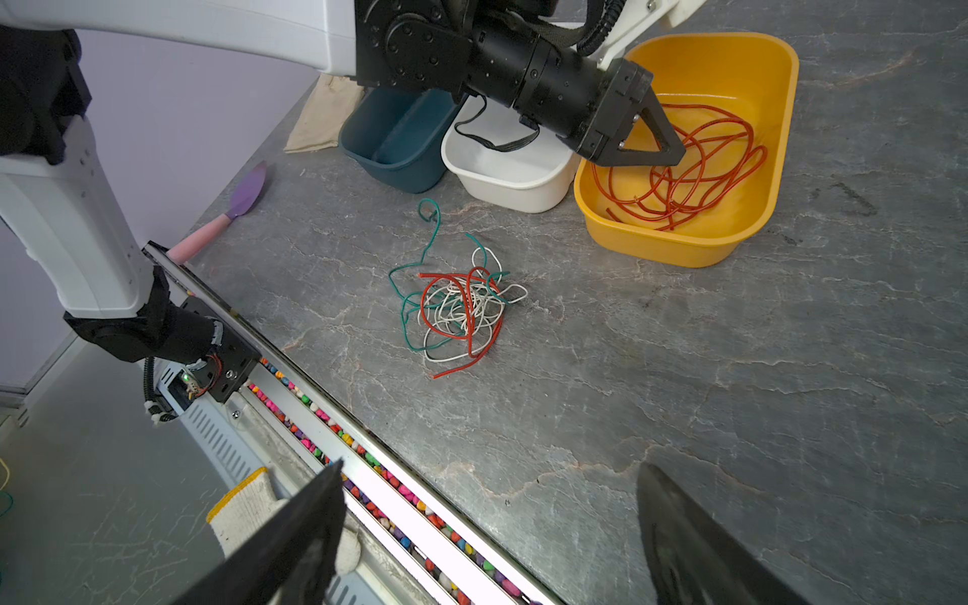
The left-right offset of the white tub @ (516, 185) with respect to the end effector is 32 millimetres to the right.
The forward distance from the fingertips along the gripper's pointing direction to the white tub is 302 millimetres.
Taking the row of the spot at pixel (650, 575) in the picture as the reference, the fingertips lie above it.
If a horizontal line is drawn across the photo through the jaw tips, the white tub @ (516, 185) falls above it.
